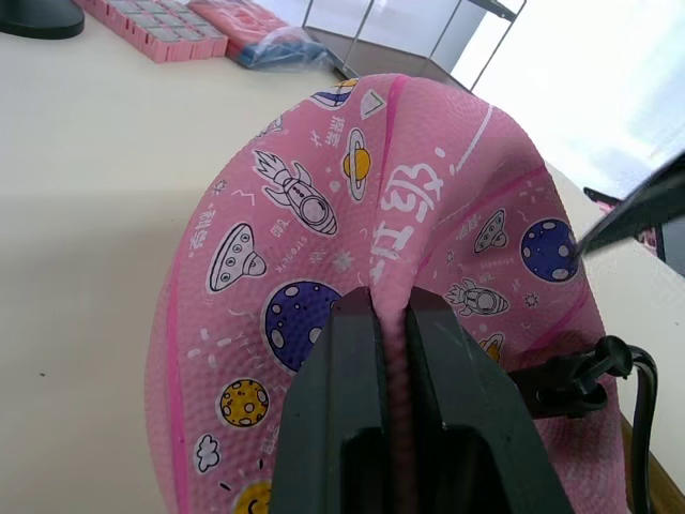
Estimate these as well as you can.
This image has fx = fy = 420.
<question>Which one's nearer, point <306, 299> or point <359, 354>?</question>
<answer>Closer: point <359, 354></answer>
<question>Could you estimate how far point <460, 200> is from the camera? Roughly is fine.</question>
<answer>Somewhere near 12 centimeters.</answer>
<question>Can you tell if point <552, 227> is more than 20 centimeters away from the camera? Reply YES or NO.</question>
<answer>NO</answer>
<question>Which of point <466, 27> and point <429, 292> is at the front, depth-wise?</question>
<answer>The nearer one is point <429, 292>.</answer>
